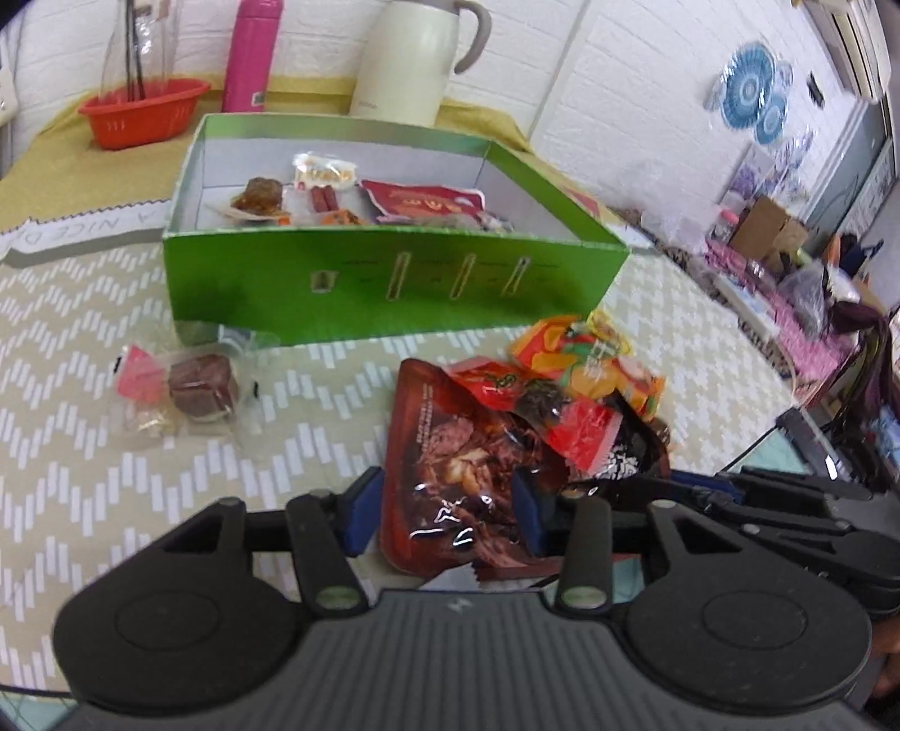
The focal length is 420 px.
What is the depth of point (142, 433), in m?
0.140
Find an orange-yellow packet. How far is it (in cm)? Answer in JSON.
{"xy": [585, 356], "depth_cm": 24.4}
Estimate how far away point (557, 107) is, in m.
0.700
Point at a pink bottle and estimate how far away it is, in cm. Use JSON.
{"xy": [248, 87], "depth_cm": 39.2}
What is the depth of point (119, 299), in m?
0.179
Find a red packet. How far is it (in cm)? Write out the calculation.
Position in the image: (579, 427)
Edge pixels: (448, 370), (611, 446)
Size in pixels = √((611 − 448)² + (446 − 370)²) = 180 px
Physical size ≈ 8.5 cm
Distance from the camera = focal length × physical size ÷ size in pixels = 420 × 8.5 ÷ 180 = 19.8 cm
